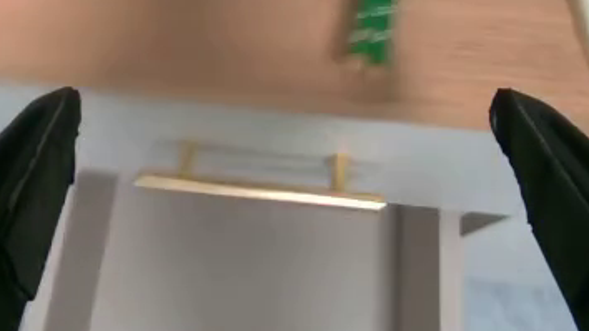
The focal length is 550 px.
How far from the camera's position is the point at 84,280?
53.8 centimetres

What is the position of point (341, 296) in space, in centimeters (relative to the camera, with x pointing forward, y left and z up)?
(63.0, -5.1, -14.6)

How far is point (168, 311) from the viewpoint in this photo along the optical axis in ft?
1.99

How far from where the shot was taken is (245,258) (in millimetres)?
630

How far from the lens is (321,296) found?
62.8 centimetres

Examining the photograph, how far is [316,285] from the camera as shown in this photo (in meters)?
0.63

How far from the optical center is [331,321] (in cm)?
62.2

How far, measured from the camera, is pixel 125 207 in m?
0.61

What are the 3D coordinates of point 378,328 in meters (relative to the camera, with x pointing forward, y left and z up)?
(0.619, -0.090, -0.176)

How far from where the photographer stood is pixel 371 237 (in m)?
0.64

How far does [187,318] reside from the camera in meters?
0.61

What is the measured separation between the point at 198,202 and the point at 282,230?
102mm

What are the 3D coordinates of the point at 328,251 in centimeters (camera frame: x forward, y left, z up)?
(64.1, -3.8, -9.8)
